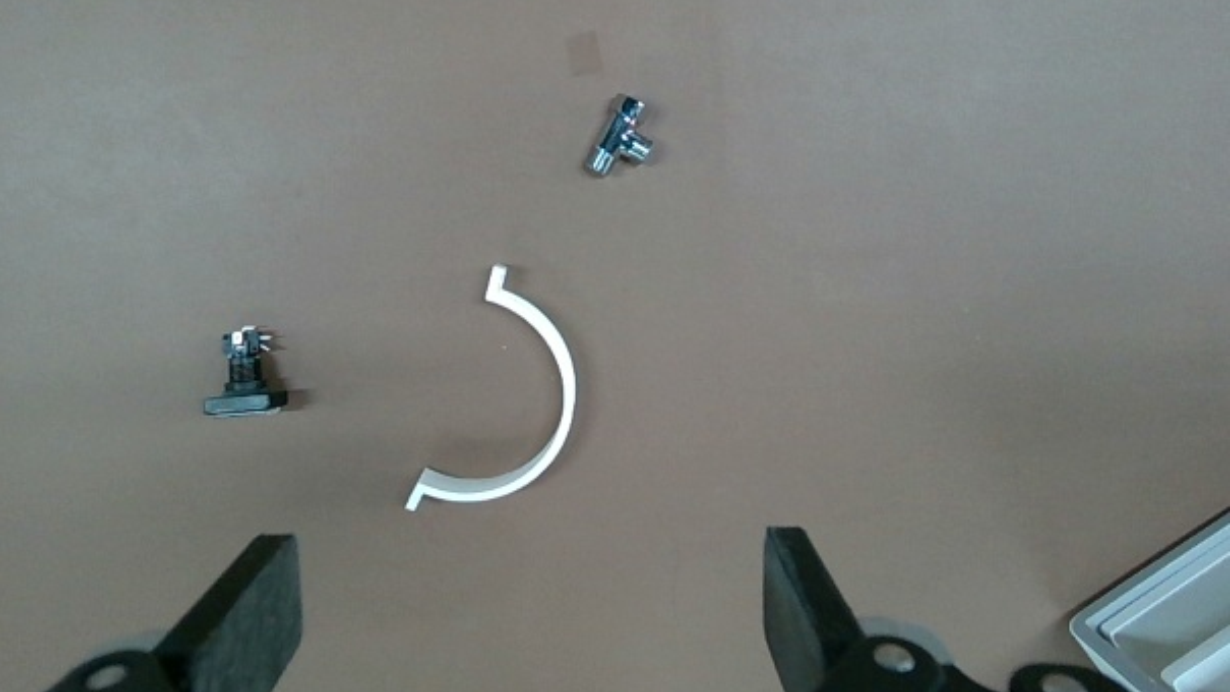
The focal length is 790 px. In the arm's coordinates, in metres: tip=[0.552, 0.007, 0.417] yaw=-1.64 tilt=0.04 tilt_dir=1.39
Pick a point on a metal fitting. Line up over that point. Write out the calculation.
Metal fitting: at (623, 141)
Spot straight below the gripper: (593, 287)
Error right in the image ≈ 0.025 m
Error up in the image ≈ 0.105 m
Image right, in the arm's axes = (cos(yaw), sin(yaw)) = (cos(-1.64), sin(-1.64)) = (-0.069, -0.998)
Image up, in the arm's axes = (-sin(yaw), cos(yaw)) = (0.998, -0.069)
Move = error right * image right + error up * image up = 0.025 * (-0.069, -0.998) + 0.105 * (0.998, -0.069) = (0.103, -0.032) m
Target = tip + move = (0.552, 0.007) + (0.103, -0.032) = (0.655, -0.025) m
Distance to move = sqrt(0.103^2 + (-0.032)^2) = 0.108 m
Lined up to begin with (within 0.02 m)? 0.108 >= 0.02, so no
